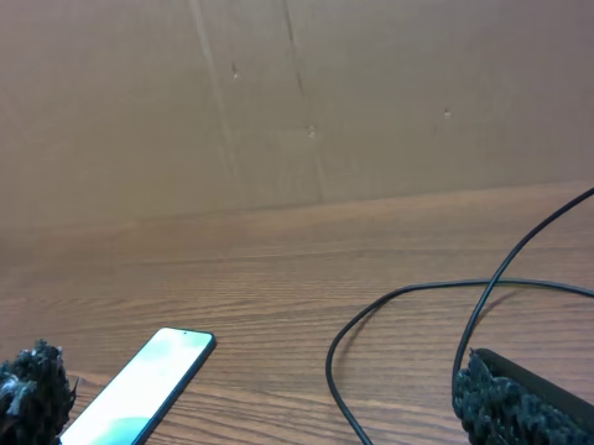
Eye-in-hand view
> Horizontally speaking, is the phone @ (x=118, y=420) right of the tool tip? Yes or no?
No
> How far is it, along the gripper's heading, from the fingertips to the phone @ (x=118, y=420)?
6.4 inches
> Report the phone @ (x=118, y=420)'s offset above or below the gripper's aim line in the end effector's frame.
8.7 inches down
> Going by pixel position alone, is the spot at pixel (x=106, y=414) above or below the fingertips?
Below
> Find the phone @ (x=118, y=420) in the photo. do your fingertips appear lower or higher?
Higher
